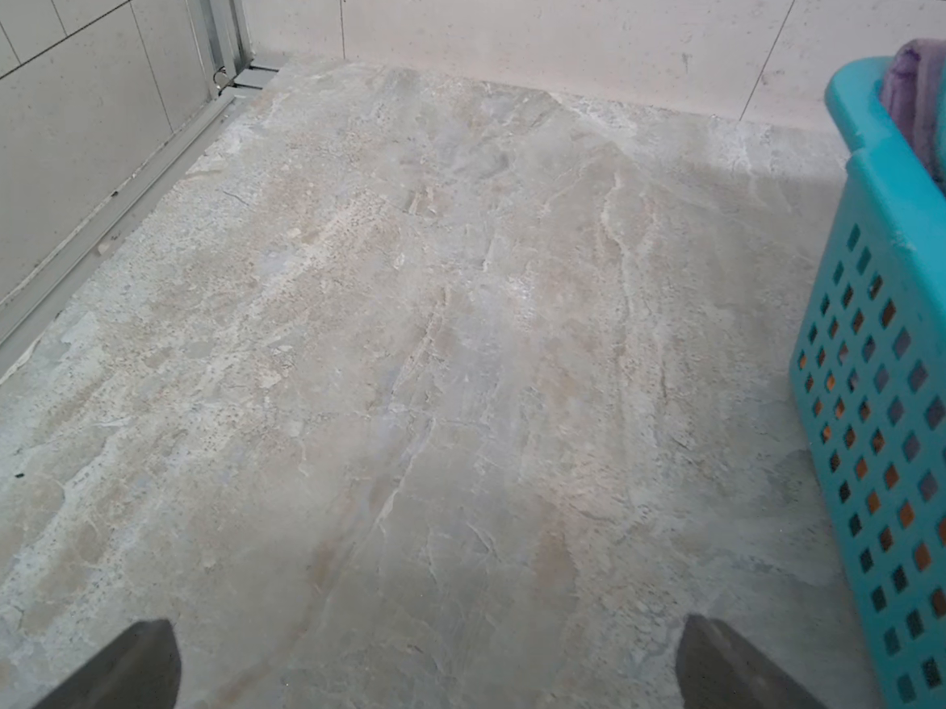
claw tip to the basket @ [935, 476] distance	12 centimetres
